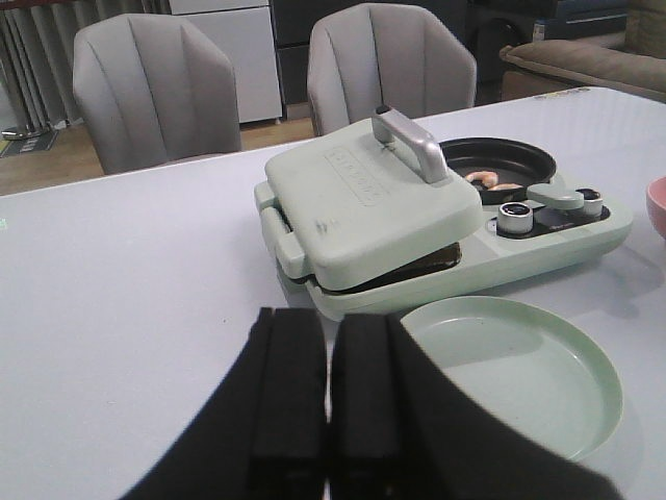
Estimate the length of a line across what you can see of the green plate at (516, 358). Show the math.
Actual size ≈ 17.2 cm
Edge pixels: (433, 303), (616, 425)
Size in pixels = √((616 − 433)² + (425 − 303)²) = 220 px
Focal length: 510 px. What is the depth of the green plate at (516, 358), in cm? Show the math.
Depth = focal length × actual size / size in pixels = 510 × 17.2 / 220 = 39.9 cm
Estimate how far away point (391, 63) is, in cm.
145.7
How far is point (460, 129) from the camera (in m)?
0.96
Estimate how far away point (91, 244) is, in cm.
68.0
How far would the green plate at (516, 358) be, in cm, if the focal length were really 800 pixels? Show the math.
Depth = focal length × actual size / size in pixels = 800 × 17.2 / 220 = 62.5 cm
